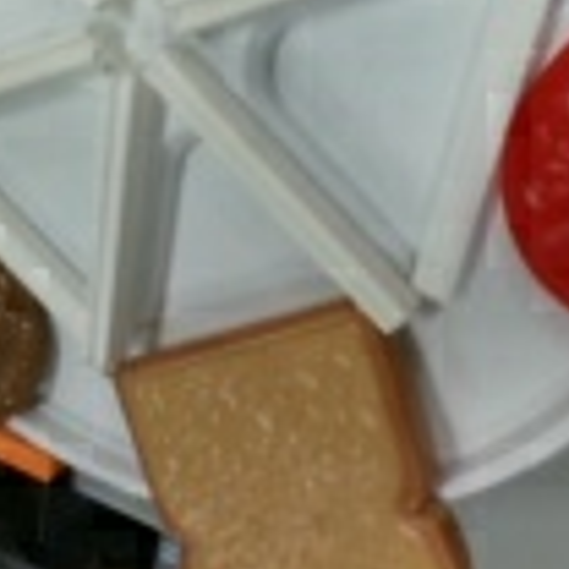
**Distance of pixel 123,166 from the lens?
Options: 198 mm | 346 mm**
198 mm

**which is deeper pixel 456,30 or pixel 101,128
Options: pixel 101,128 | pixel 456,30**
pixel 101,128

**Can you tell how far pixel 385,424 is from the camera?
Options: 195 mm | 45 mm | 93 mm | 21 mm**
195 mm

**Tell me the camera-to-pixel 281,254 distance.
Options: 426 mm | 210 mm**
210 mm

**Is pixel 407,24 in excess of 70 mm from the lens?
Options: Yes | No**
Yes

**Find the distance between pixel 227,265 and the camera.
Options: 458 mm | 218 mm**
218 mm

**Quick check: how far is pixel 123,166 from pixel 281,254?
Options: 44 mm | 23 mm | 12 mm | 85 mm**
44 mm

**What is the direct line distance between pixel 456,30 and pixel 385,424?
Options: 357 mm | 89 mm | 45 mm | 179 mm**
89 mm

